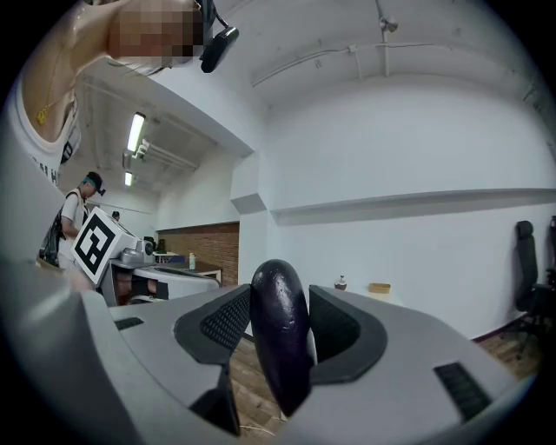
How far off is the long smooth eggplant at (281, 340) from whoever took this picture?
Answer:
approx. 0.08 m
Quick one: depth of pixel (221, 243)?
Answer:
approx. 2.04 m
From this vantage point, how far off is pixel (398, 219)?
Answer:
approx. 0.89 m
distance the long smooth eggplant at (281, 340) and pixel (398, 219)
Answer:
approx. 1.30 m
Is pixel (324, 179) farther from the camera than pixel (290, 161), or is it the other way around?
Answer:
pixel (290, 161)
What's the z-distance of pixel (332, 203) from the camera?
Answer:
approx. 1.12 m
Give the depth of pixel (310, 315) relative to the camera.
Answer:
approx. 0.10 m
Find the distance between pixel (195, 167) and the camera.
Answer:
approx. 2.77 m
